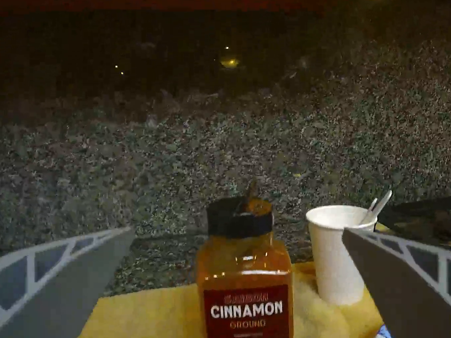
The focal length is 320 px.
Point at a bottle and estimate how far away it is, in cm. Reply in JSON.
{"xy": [243, 269], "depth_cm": 24.0}
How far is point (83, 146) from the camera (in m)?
0.61
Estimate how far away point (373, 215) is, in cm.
38.5
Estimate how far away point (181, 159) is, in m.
0.65
